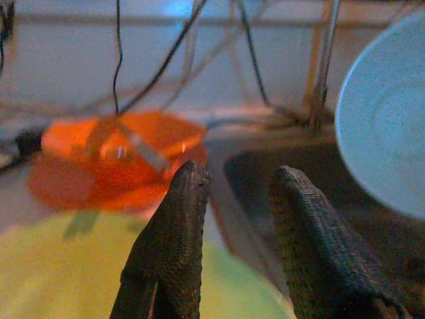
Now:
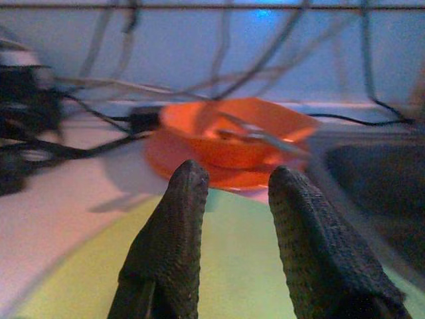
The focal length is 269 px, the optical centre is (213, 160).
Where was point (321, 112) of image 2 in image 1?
[228, 119]
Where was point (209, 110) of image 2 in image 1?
[106, 126]
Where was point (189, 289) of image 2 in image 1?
on the gripper
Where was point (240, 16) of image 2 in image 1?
[134, 30]
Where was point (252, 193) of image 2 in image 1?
[146, 208]
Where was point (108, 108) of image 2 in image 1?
out of view
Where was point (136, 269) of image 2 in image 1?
on the gripper
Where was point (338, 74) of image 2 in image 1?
[238, 83]
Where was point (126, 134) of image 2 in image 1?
[13, 160]
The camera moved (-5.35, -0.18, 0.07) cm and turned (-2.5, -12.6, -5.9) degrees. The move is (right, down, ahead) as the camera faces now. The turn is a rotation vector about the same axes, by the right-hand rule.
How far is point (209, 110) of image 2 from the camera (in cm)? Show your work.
Match in image 1: (106, 126)
Lens distortion: small
With the camera's turn undone = (106, 126) rotated by (2.5, 12.6, 5.9) degrees = (174, 109)
Disparity in x = 174 - 209 = -35 px
Pixels from centre = 174 - 213 = -39 px
Depth = (focal length * move right - pixels from centre * move ahead) / disparity = (269 * (-5.35) - (-39) * 0.07) / (-35) = (-1439.15 - (-2.73)) / (-35) = -1436.42 / (-35) = 41.0 cm
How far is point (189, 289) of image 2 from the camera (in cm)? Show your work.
Match in image 1: it moves with the camera, so can't triangulate
Depth ≈ 6.1 cm
